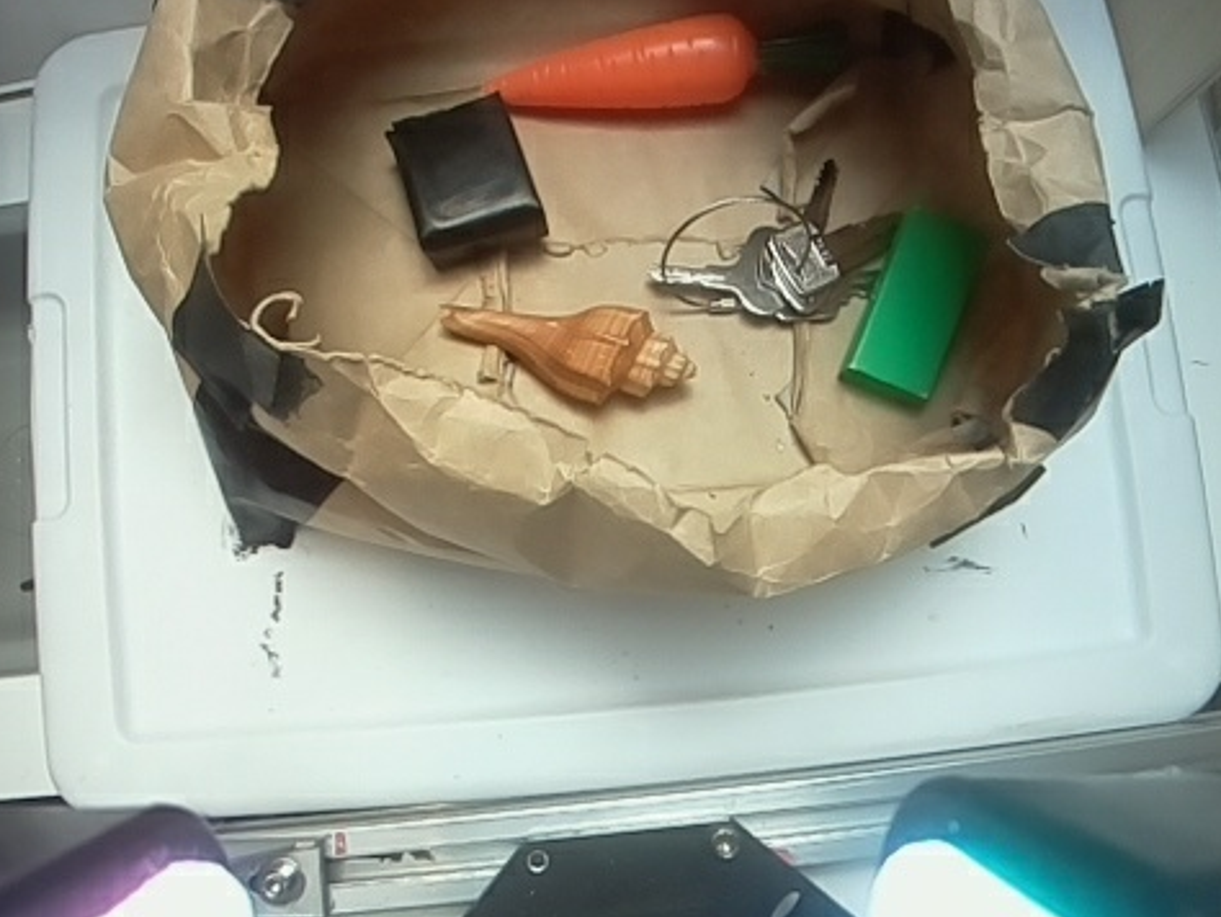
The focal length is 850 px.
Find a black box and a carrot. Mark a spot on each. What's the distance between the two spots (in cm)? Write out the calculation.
Black box: at (467, 181), depth ≈ 27.8 cm
Carrot: at (629, 63), depth ≈ 28.5 cm
Offset in the image plane ≈ 7.1 cm
Depth offset = 28.5 - 27.8 = 0.7 cm
Straight-line distance = √(offset in the image plane² + depth offset²) = √(7.1² + 0.7²) = 7.1 cm
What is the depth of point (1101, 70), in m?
0.297
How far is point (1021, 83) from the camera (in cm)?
19.4
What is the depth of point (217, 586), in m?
0.294
